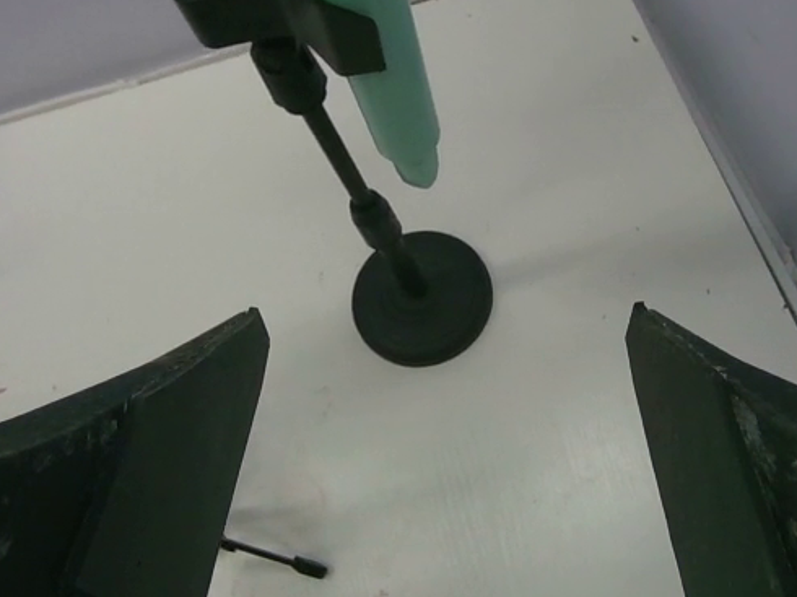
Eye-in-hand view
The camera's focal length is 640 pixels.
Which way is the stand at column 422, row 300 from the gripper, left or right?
Should be left.
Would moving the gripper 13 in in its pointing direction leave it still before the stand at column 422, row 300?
No
